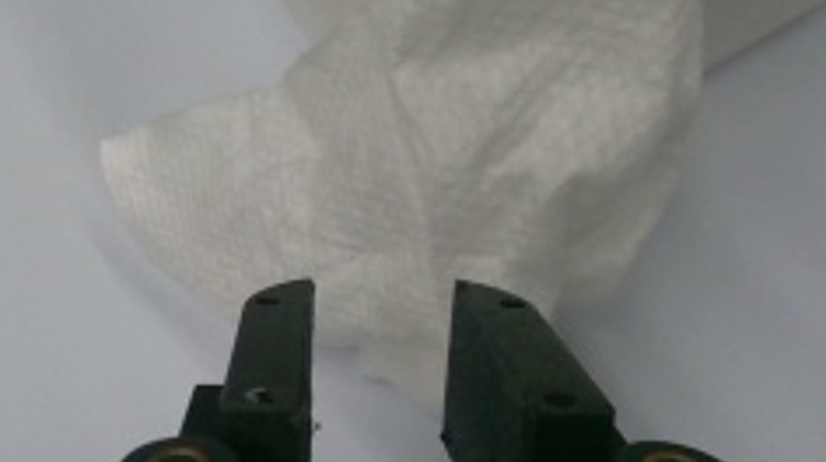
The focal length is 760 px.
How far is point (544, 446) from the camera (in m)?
0.07
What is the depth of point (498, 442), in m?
0.08
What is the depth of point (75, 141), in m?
0.27
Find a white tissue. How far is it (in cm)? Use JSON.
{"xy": [442, 183], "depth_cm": 15.3}
